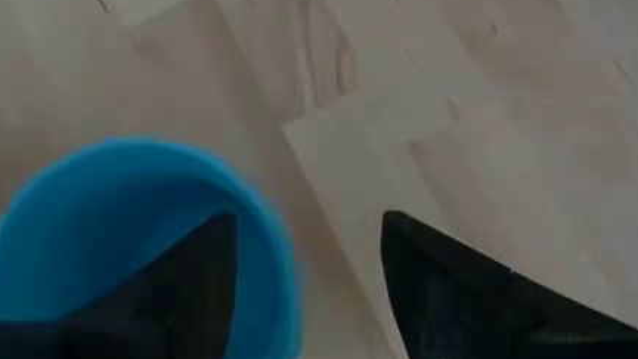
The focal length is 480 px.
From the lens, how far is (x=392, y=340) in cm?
21.1

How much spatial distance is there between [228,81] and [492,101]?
12.1 cm

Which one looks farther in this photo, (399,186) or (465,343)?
(399,186)

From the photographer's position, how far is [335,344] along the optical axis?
0.211 metres

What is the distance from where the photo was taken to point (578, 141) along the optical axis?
0.715 feet

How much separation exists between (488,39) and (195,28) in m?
0.137

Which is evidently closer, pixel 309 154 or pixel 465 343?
pixel 465 343

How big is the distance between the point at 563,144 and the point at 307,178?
0.112 m

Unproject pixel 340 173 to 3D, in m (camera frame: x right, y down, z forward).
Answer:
(0.009, -0.003, 0.218)

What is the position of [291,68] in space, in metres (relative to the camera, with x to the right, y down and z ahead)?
(-0.013, -0.052, 0.222)

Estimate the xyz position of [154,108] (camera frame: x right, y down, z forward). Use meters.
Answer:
(-0.079, -0.034, 0.221)

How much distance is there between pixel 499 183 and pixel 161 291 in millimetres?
181

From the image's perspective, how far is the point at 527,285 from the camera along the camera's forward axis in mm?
74

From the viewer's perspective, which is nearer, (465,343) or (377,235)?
(465,343)

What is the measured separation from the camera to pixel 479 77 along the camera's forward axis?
22.1cm

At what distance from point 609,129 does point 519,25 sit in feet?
0.195

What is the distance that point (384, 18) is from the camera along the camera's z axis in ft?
0.733

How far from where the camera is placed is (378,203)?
21.6 centimetres

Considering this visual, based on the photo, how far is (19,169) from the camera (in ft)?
0.717

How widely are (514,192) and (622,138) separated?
0.052m

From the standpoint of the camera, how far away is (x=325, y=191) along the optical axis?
0.712 ft
